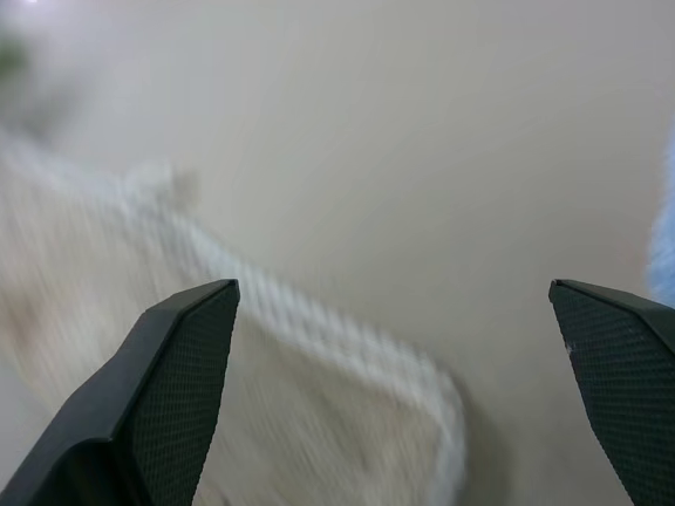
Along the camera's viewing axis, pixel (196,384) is 7.8 centimeters out.
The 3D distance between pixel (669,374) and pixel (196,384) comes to 7.2 centimeters.
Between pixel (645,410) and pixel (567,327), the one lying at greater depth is pixel (567,327).
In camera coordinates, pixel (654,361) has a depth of 6.8 centimeters.
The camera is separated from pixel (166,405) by 6.7 centimeters.
